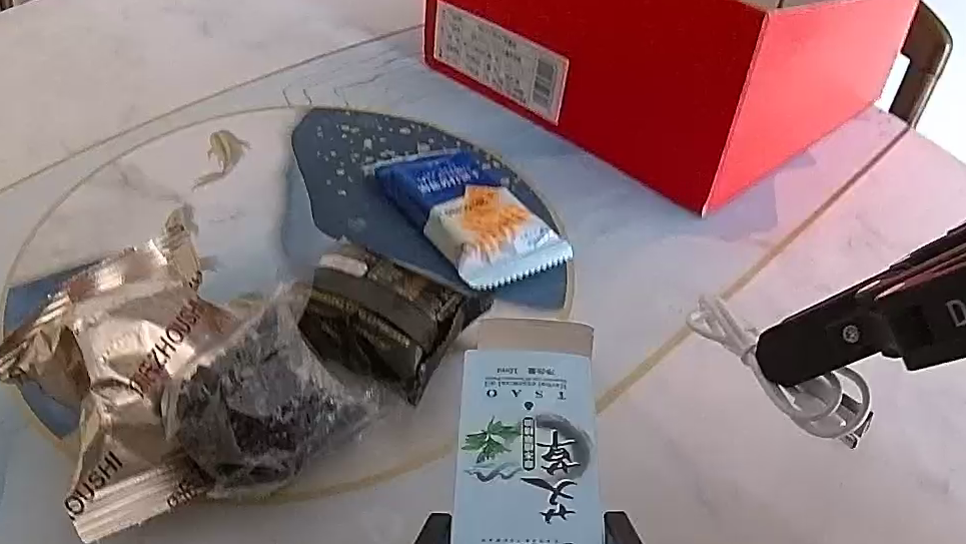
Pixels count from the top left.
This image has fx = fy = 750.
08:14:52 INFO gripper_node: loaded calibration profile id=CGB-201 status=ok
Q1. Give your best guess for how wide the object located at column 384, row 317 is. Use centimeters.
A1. Roughly 5.3 centimetres.

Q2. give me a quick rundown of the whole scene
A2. Several wrapped snack-like packs sit on a pale patterned table, with a light blue carton in front at the gripper. A big red box is at the back, and a coiled white cable lies on the right next to a black arm-like part.

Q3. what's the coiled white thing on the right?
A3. a bundled white cable

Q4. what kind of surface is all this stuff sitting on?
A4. It's a pale marble-look tabletop with gold lines and a blue and white design.

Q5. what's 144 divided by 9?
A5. 16

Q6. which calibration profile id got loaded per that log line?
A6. The loaded calibration profile id is CGB-201.

